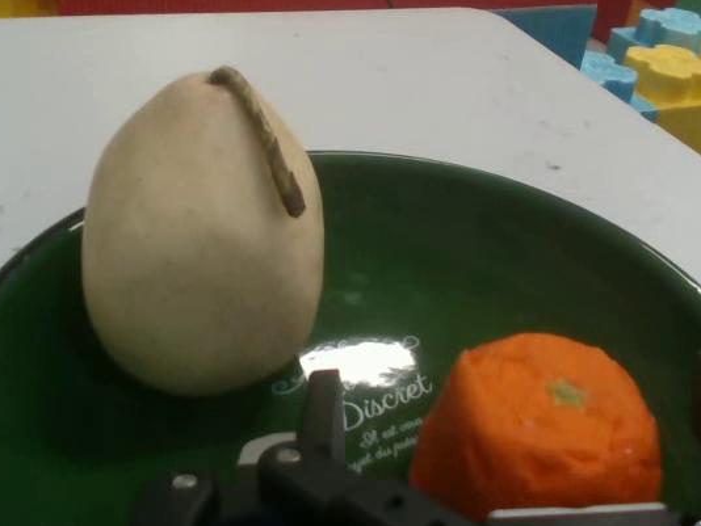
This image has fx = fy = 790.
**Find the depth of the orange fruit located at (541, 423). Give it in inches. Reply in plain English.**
From the lens, the orange fruit located at (541, 423) is about 6.8 in away.

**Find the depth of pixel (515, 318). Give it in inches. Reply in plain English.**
From the lens, pixel (515, 318) is about 11.0 in away.

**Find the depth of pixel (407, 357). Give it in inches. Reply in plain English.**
From the lens, pixel (407, 357) is about 10.3 in away.

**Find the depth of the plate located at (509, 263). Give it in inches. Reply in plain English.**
From the lens, the plate located at (509, 263) is about 11.4 in away.

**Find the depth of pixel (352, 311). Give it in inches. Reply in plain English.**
From the lens, pixel (352, 311) is about 10.9 in away.

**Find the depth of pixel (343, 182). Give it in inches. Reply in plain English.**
From the lens, pixel (343, 182) is about 11.9 in away.

